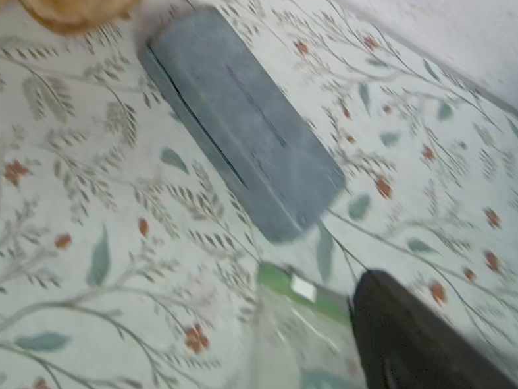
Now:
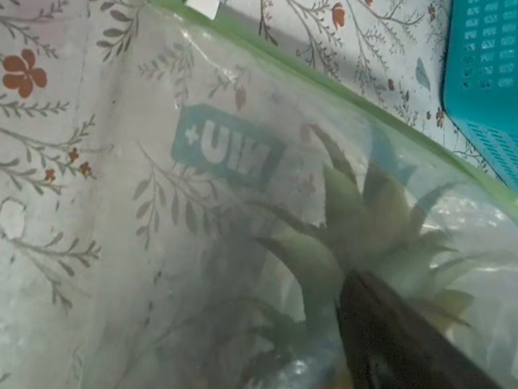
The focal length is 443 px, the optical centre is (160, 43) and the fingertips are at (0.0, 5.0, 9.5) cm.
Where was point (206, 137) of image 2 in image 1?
out of view
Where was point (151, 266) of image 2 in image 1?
out of view
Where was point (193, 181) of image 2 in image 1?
out of view
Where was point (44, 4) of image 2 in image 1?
[204, 294]
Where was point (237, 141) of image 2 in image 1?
out of view
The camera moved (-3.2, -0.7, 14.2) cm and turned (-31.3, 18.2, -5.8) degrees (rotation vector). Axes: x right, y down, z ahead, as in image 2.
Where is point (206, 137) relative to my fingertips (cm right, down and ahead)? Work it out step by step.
Match in image 1: out of view, so can't triangulate
Depth by eye ~ 17.8 cm
Right of the camera ~ 1.8 cm
Down from the camera ~ 3.5 cm
Offset = (right, down, depth) - fingertips = (1.8, 3.5, 17.8) - (0.0, 5.0, 9.5) = (1.8, -1.5, 8.3) cm
Between the fingers? no
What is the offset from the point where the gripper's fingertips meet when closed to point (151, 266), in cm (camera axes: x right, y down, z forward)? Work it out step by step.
Match in image 1: out of view, so can't triangulate
Depth by eye ~ 15.8 cm
Right of the camera ~ -0.3 cm
Down from the camera ~ 7.5 cm
Offset = (right, down, depth) - fingertips = (-0.3, 7.5, 15.8) - (0.0, 5.0, 9.5) = (-0.3, 2.5, 6.3) cm
Between the fingers? no
